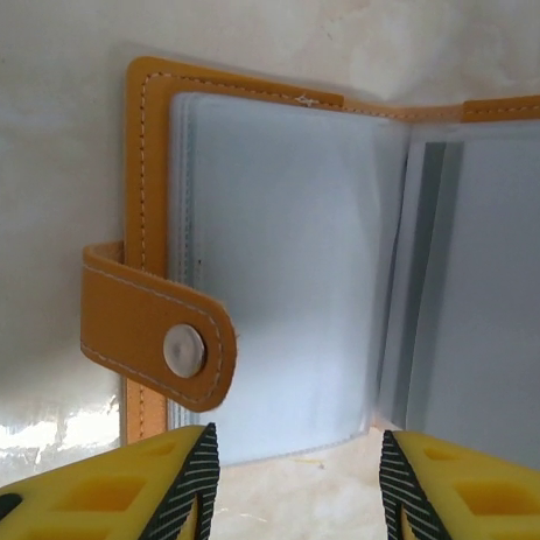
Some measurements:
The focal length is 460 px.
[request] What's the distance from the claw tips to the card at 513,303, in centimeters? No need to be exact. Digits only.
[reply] 6
